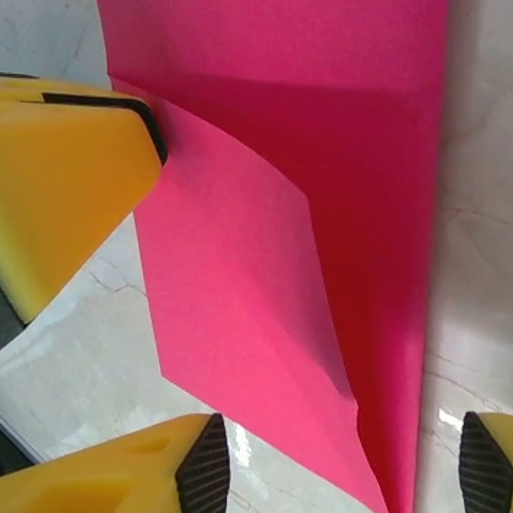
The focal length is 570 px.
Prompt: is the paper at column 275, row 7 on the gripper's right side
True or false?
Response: False.

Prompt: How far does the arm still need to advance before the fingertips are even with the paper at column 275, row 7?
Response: 1.5 inches.

